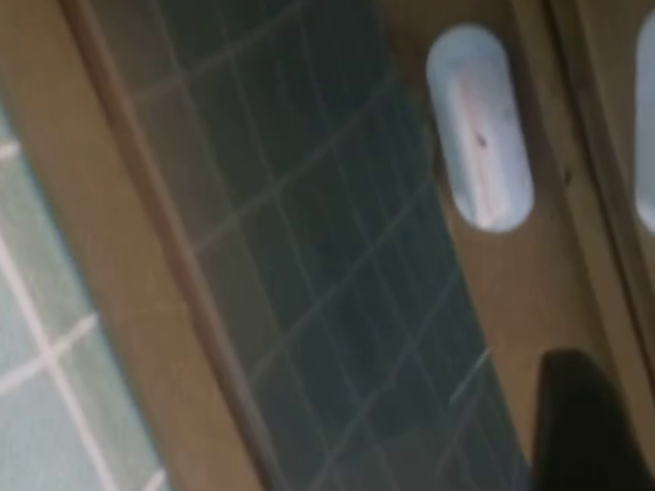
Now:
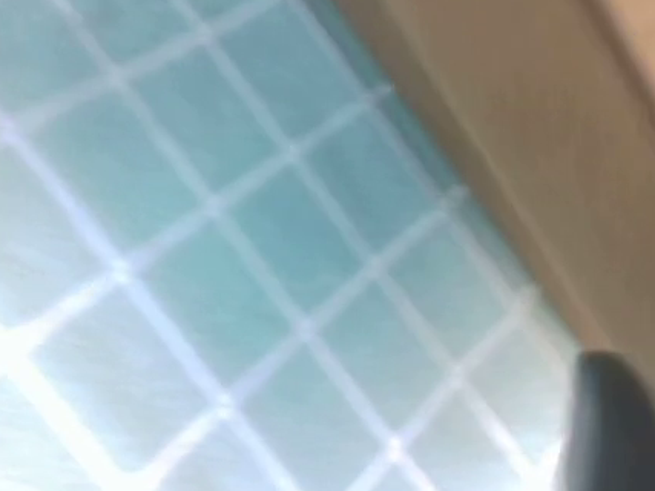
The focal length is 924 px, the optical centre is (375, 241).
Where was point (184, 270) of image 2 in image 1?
out of view
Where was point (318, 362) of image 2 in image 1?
out of view
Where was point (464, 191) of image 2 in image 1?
[18, 149]
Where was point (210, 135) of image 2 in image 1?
out of view
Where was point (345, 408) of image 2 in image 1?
out of view
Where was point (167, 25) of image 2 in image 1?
out of view
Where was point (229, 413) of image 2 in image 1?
out of view
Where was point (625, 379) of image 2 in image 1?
on the gripper
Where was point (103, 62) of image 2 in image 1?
out of view
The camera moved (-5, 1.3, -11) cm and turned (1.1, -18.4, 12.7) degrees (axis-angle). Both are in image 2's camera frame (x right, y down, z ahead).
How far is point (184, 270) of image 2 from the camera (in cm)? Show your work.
Same point in image 1: out of view, so can't triangulate
Estimated depth ≈ 29.3 cm
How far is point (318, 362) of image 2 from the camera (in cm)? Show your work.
Same point in image 1: out of view, so can't triangulate
Estimated depth ≈ 31.1 cm
